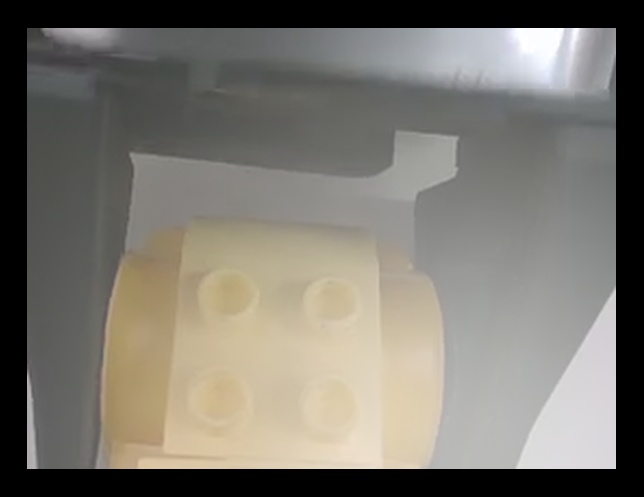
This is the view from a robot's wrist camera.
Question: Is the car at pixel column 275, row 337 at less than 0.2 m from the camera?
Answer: Yes.

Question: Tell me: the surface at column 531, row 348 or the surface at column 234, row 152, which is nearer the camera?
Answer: surface at column 531, row 348

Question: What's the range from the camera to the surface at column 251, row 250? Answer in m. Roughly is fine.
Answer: 0.14

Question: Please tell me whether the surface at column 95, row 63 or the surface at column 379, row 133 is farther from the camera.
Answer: surface at column 379, row 133

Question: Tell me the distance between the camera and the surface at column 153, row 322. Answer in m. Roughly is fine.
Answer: 0.13

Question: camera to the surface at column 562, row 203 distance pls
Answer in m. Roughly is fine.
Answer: 0.12

